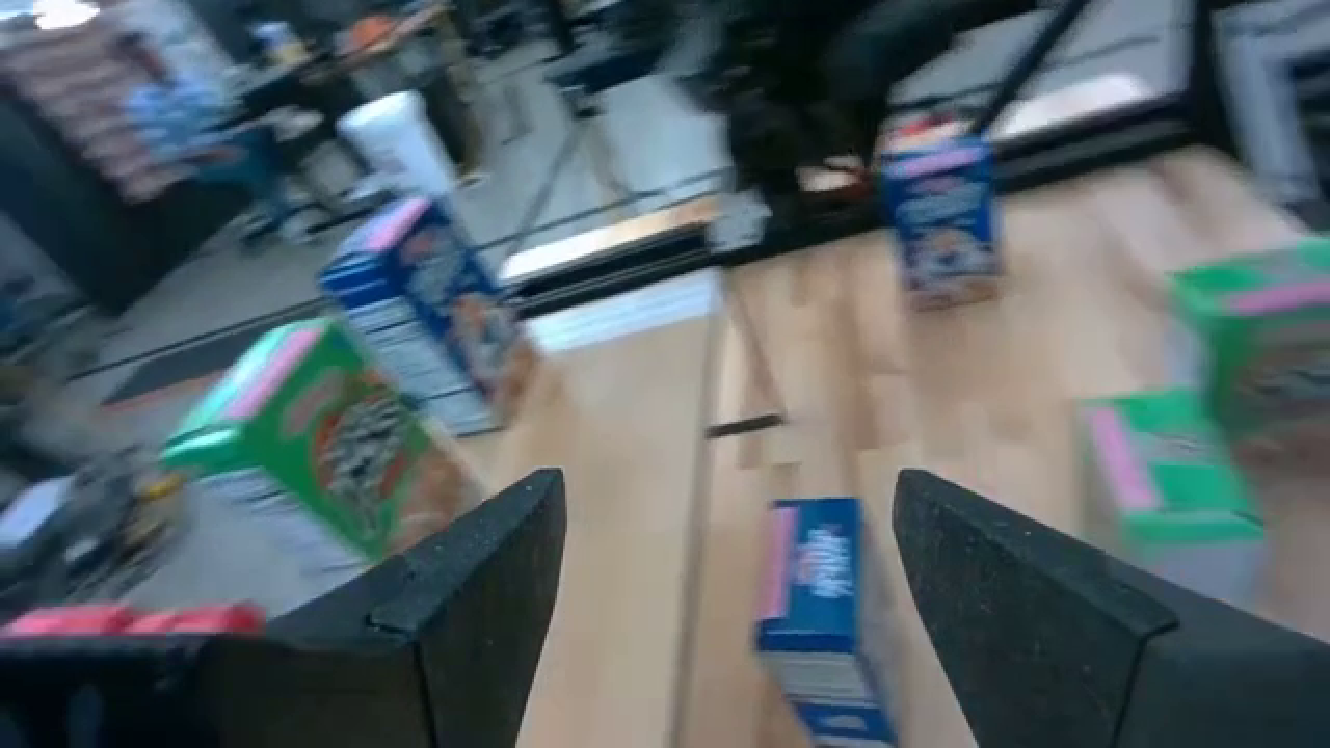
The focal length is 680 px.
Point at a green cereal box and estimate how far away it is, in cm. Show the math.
Pixel: (302, 443)
Edges: (257, 519), (398, 393)
Apparent size = √((398 − 257)² + (519 − 393)²) = 189 px
Actual size ≈ 7.7 cm
Depth = focal length × actual size ÷ apparent size = 680 × 7.7 ÷ 189 = 27.7 cm
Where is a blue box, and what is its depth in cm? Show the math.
Pixel: (408, 281)
Edges: (364, 222), (507, 418)
Apparent size = √((507 − 364)² + (418 − 222)²) = 243 px
Actual size ≈ 12.9 cm
Depth = focal length × actual size ÷ apparent size = 680 × 12.9 ÷ 243 = 36.1 cm
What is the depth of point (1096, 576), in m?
0.069
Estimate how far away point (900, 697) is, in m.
0.325
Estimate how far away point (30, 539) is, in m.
2.453
